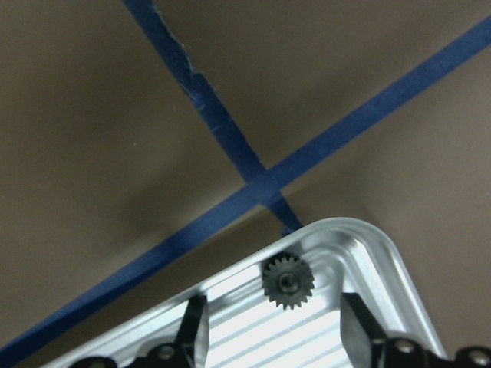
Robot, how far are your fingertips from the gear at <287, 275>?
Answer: Estimated at 0.9 inches.
